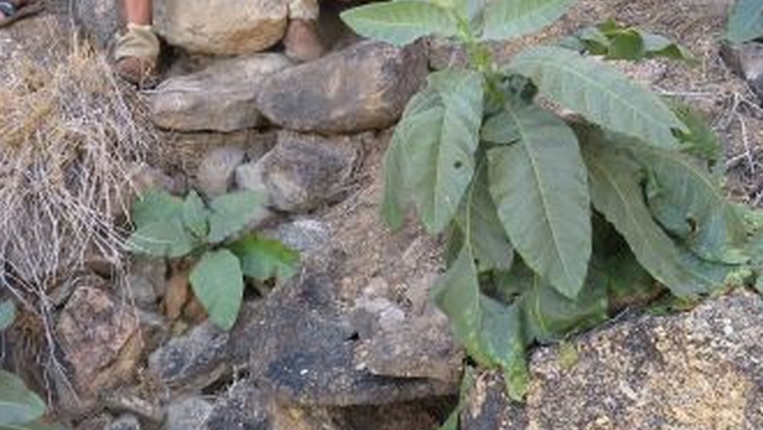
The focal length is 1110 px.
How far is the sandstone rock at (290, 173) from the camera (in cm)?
313.9
